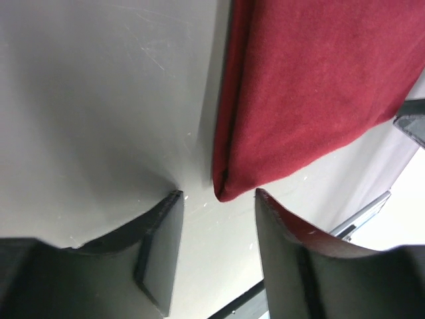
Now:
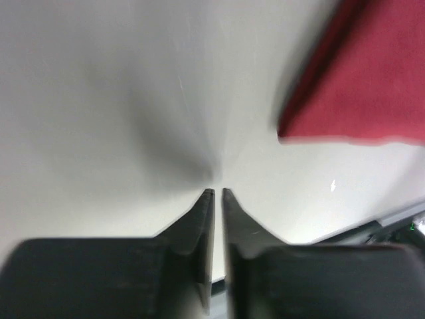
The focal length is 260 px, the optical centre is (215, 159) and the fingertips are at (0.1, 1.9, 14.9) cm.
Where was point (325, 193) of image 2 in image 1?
[247, 251]
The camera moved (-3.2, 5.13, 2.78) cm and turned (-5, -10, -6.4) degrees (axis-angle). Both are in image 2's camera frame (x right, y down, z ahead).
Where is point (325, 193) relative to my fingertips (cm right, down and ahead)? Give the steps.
Same point in image 1: (247, 251)
Lens distortion: small
With the camera's turn undone = (247, 251) rotated by (5, 10, 6.4) degrees = (283, 234)
Parallax in x = 283 - 325 = -42 px
Pixels from centre = 283 - 215 = 68 px
Depth = (focal length * move right - pixels from centre * move ahead) / parallax = (260 * (-3.2) - 68 * 2.78) / (-42) = (-832 - 189.04) / (-42) = -1021.04 / (-42) = 24.3 cm
Right of the camera = (x - centre x) * depth / focal length = (325 - 215) * 24.3 / 260 = 10.3 cm
Down from the camera = (y - centre y) * depth / focal length = (193 - 159) * 24.3 / 260 = 3.2 cm
From the fingertips = (right, down, depth) - fingertips = (10.3, 3.2, 24.3) - (0.1, 1.9, 14.9) = (10.2, 1.3, 9.4) cm
Would closing now pinch that exact spot? no
